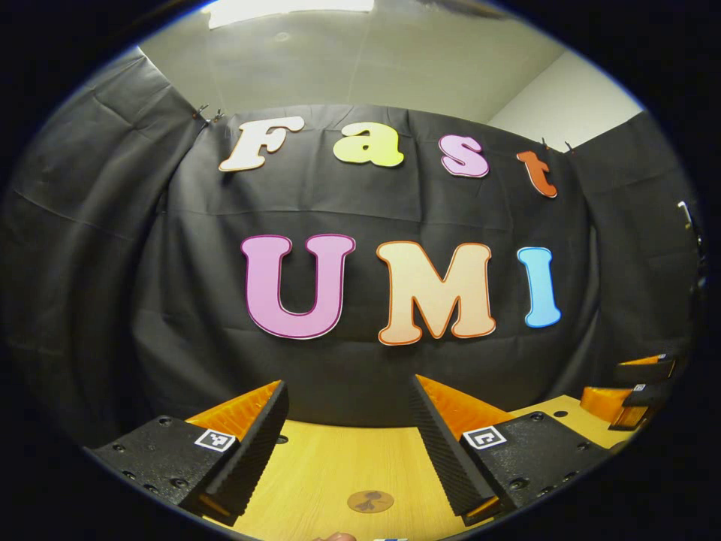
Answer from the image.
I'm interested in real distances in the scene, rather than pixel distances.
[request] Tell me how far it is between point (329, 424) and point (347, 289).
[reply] Straight line: 21.7in.
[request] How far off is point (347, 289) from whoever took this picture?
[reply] Maybe 27.4in.
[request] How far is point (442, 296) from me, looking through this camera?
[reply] That's 27.9in.
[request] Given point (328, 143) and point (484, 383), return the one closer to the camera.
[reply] The closer one is point (484, 383).
